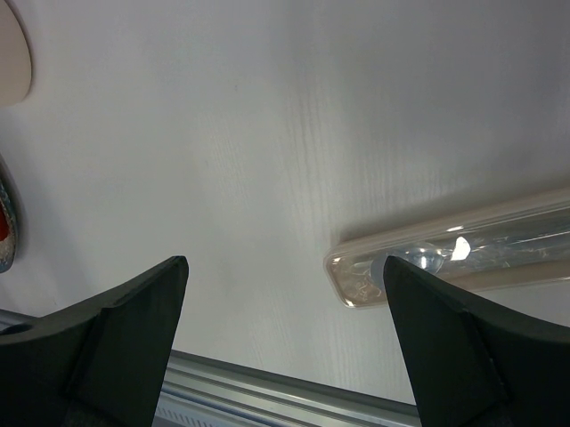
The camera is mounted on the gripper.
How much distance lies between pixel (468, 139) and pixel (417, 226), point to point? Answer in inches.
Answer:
That's roughly 2.4 inches.
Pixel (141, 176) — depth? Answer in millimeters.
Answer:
322 millimeters from the camera.
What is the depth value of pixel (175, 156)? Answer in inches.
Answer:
Maybe 11.6 inches.
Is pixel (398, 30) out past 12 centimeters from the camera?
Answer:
yes
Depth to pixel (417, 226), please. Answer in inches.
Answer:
About 9.0 inches from the camera.
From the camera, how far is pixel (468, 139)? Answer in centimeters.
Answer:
Pixel (468, 139) sits about 20.1 centimeters away.
